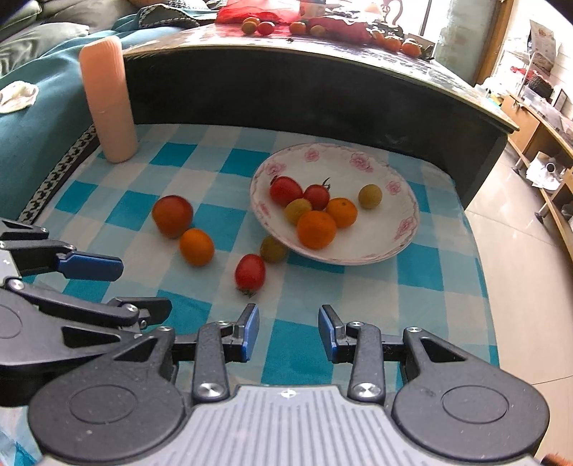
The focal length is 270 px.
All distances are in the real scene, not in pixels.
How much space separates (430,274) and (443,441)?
0.845 feet

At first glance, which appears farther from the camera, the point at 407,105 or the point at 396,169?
the point at 396,169

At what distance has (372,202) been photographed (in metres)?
0.286

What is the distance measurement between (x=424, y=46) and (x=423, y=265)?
0.651 meters

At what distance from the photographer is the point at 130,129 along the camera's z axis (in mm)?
311

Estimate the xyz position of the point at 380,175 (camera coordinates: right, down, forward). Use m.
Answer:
(0.117, -0.093, 0.315)

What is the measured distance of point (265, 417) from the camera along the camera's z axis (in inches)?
1.89

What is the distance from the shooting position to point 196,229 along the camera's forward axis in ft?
0.791

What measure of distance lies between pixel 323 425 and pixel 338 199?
24.4 cm

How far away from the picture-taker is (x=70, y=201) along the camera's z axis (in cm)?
27.9

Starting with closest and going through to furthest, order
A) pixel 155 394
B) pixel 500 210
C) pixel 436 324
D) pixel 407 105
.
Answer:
1. pixel 155 394
2. pixel 436 324
3. pixel 407 105
4. pixel 500 210

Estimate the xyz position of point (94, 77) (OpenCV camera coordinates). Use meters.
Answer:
(-0.241, -0.213, 0.214)

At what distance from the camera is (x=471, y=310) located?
0.770ft

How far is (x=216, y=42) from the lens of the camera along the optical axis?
0.278m

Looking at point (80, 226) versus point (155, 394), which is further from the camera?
point (80, 226)

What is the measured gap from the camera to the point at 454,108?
27.9 cm

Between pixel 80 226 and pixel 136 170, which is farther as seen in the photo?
pixel 136 170

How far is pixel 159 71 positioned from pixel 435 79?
42.2 centimetres

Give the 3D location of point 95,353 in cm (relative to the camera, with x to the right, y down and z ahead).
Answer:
(-7.1, 3.9, 7.4)

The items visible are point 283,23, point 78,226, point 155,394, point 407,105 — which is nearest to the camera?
point 155,394

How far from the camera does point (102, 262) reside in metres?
0.155

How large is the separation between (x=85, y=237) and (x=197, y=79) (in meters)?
0.270

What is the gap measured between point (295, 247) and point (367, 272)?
82mm
